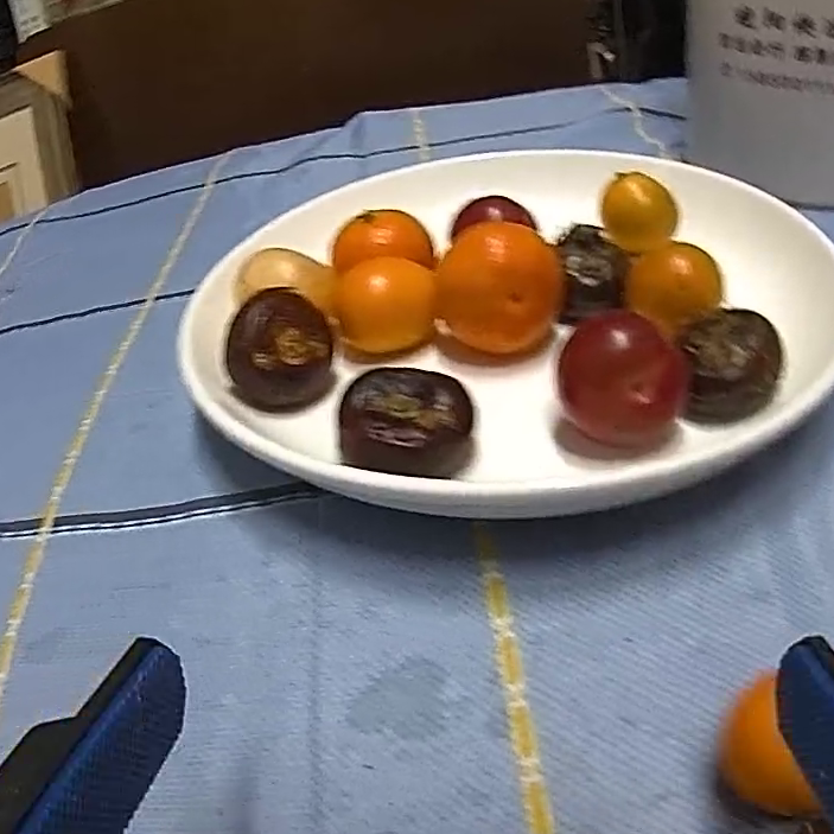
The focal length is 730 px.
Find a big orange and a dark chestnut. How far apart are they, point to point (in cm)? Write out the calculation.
Big orange: pixel (498, 275), depth ≈ 24.6 cm
Dark chestnut: pixel (281, 345), depth ≈ 24.0 cm
Offset in the image plane ≈ 7.7 cm
Depth offset = 24.6 − 24.0 = 0.6 cm
Total distance = √(offset in the image plane² + depth offset²) = √(7.7² + 0.6²) = 7.7 cm
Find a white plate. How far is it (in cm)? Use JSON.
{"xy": [782, 265], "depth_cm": 28.1}
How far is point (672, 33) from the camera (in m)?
1.012
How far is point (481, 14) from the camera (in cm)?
98.4
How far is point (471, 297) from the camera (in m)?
0.248
